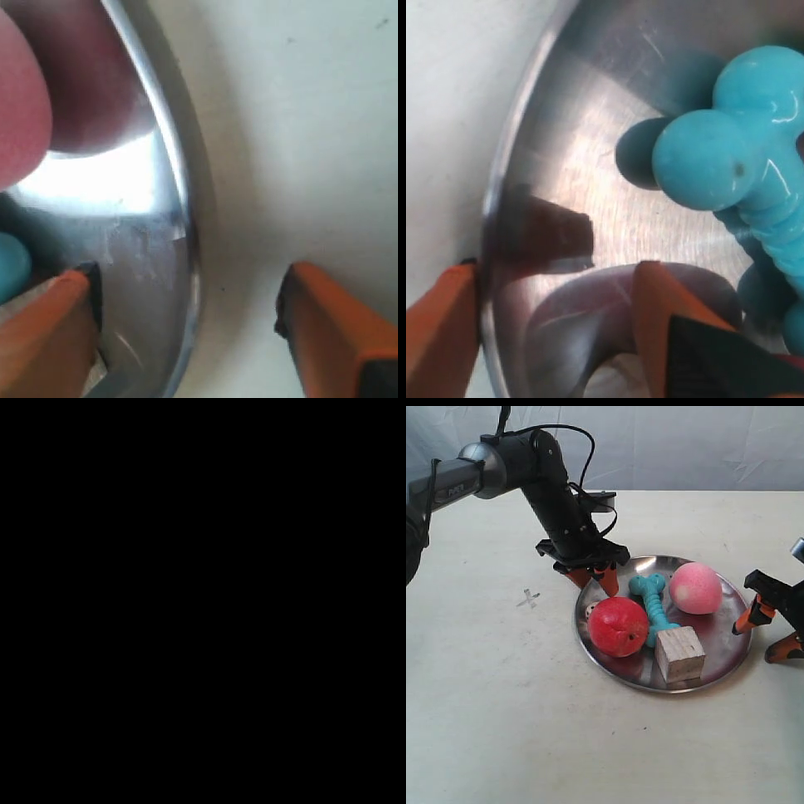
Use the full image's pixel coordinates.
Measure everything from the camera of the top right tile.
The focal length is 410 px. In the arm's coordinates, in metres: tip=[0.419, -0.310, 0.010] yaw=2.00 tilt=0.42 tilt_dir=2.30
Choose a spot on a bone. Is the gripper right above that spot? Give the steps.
Bone: pixel (740, 149)
Going straight down, the gripper lands at: (549, 275)
Offset right in the picture: about 0.048 m
Offset up in the picture: about 0.041 m
Picture right, in the arm's axes = (cos(yaw), sin(yaw)) = (cos(2.00), sin(2.00)) = (-0.416, 0.909)
Picture up, in the arm's axes = (-sin(yaw), cos(yaw)) = (-0.909, -0.416)
Move = offset right * picture right + offset up * picture up = 0.048 * (-0.416, 0.909) + 0.041 * (-0.909, -0.416) = (-0.057, 0.027) m
Target = tip + move = (0.419, -0.310) + (-0.057, 0.027) = (0.362, -0.283) m
Length of the move = sqrt((-0.057)^2 + 0.027^2) = 0.063 m
Lined up (within 0.02 m)? 0.063 >= 0.02, so no
